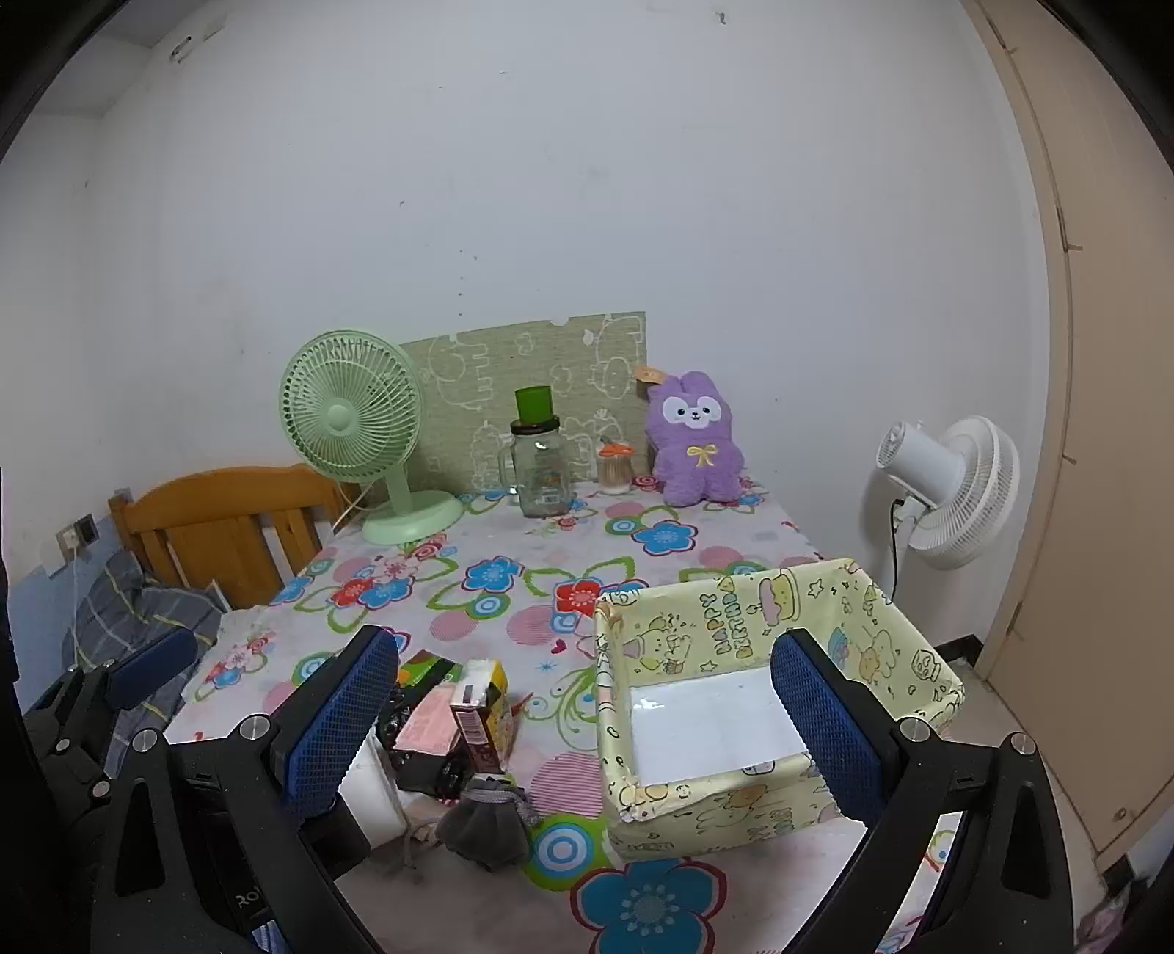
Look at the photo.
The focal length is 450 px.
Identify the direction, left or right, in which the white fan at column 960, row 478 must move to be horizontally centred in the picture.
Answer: Left
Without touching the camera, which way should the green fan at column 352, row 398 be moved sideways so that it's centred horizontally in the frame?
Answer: Right
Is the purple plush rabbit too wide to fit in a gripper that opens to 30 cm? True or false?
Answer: False
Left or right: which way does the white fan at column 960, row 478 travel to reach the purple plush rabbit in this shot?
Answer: Left
